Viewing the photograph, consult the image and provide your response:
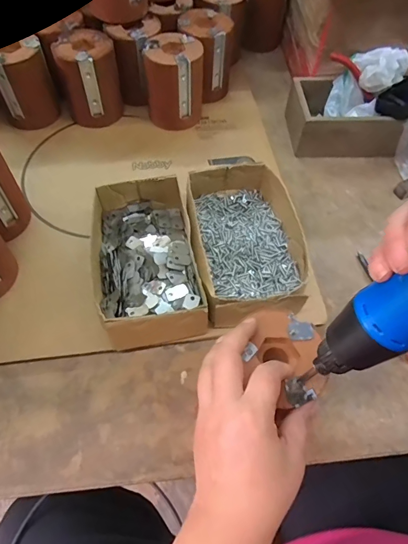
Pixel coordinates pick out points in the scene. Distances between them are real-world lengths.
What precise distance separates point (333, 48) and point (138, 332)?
462mm

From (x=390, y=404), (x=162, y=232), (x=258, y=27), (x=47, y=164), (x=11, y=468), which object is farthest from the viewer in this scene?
(x=258, y=27)

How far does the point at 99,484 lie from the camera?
1.083 ft

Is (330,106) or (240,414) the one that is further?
(330,106)

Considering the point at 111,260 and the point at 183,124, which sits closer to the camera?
the point at 111,260

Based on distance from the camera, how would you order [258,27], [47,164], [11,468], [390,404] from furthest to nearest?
[258,27] → [47,164] → [390,404] → [11,468]

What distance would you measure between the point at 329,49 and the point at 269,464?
52.8cm

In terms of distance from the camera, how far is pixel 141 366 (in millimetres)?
386

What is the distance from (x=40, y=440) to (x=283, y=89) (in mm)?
610

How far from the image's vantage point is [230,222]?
0.45 meters

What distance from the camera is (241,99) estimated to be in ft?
1.99

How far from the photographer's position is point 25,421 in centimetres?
35.5

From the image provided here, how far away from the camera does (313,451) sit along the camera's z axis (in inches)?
13.75

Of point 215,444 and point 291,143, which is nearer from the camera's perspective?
point 215,444

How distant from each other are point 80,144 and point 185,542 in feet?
1.65

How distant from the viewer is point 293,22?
2.127 ft

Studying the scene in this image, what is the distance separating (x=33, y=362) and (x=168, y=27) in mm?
474

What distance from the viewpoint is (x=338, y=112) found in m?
0.56

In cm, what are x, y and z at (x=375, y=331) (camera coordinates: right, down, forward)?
(8.7, 3.0, 19.3)

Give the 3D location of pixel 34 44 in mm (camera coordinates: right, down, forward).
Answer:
(-219, -294, 494)

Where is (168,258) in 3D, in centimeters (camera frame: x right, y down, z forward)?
(-3.8, -1.4, 41.1)

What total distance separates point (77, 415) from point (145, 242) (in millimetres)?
193

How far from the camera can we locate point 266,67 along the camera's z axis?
0.68 m
